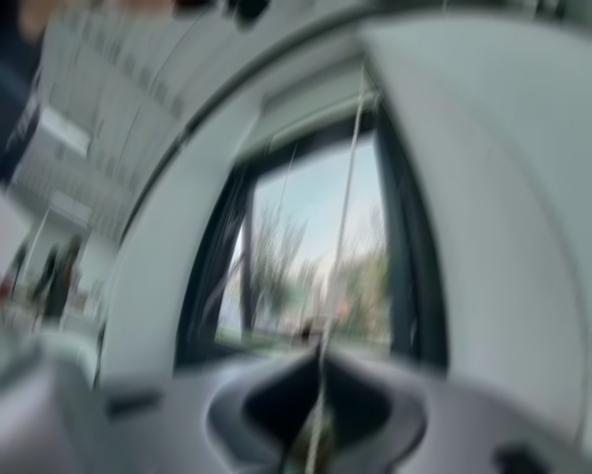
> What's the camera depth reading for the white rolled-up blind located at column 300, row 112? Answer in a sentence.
The white rolled-up blind located at column 300, row 112 lies at roughly 785mm from the camera.
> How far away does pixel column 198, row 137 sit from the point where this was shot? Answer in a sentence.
Seen from the camera, pixel column 198, row 137 lies at a depth of 752mm.
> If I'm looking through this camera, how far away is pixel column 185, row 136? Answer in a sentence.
The distance from the camera to pixel column 185, row 136 is 1589mm.
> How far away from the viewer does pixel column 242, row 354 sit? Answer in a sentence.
Along the camera's viewing axis, pixel column 242, row 354 is 395mm out.
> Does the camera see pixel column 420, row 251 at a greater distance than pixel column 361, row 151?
No.
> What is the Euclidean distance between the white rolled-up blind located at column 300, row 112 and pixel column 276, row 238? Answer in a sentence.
As the crow flies, the white rolled-up blind located at column 300, row 112 to pixel column 276, row 238 is 608mm.
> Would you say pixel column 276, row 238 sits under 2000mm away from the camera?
Yes.
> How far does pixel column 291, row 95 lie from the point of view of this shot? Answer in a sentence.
In camera coordinates, pixel column 291, row 95 has a depth of 1004mm.
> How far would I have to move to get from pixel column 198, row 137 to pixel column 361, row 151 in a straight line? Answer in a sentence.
The distance separating pixel column 198, row 137 and pixel column 361, row 151 is roughly 717mm.
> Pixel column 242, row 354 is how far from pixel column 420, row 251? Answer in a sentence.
distance from pixel column 420, row 251 to pixel column 242, row 354 is roughly 459mm
